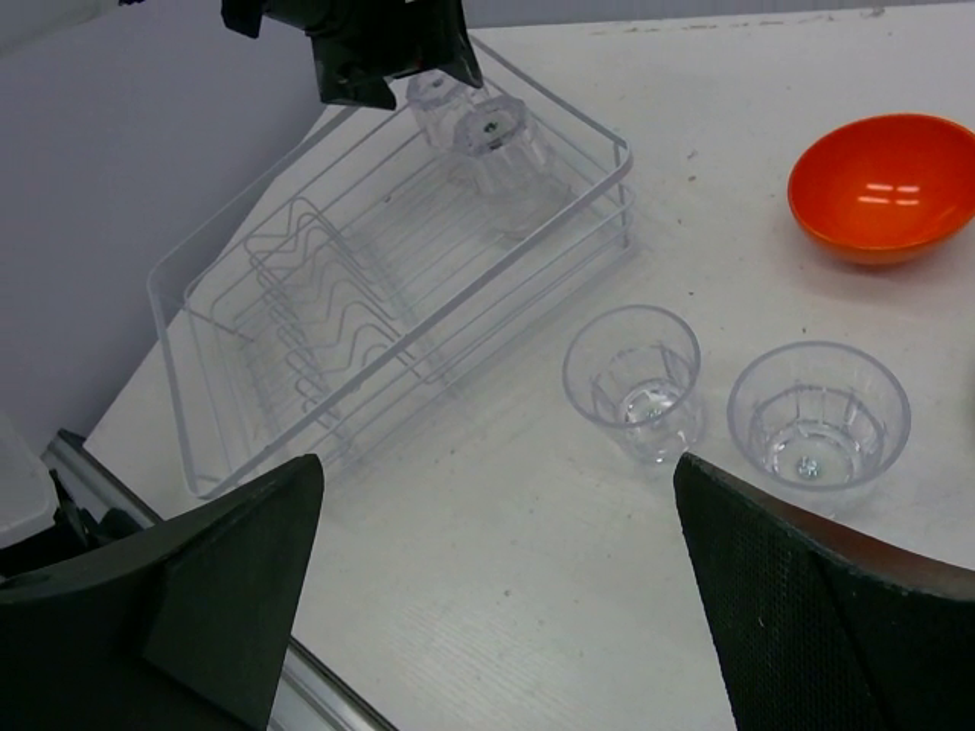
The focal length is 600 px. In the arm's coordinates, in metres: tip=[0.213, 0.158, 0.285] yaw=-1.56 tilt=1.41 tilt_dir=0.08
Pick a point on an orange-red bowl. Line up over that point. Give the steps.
Orange-red bowl: at (884, 186)
Where the gripper would land: (684, 607)
Error right in the picture ≈ 0.179 m
Error up in the picture ≈ 0.256 m
Picture right, in the arm's axes = (cos(yaw), sin(yaw)) = (cos(-1.56), sin(-1.56)) = (0.011, -1.000)
Picture up, in the arm's axes = (-sin(yaw), cos(yaw)) = (1.000, 0.011)
Move = error right × picture right + error up × picture up = 0.179 × (0.011, -1.000) + 0.256 × (1.000, 0.011) = (0.258, -0.176) m
Target = tip + move = (0.213, 0.158) + (0.258, -0.176) = (0.471, -0.018) m
Distance to move = √(0.258² + (-0.176)²) = 0.312 m
Already lined up (within 0.02 m)? 0.312 ≥ 0.02, so no
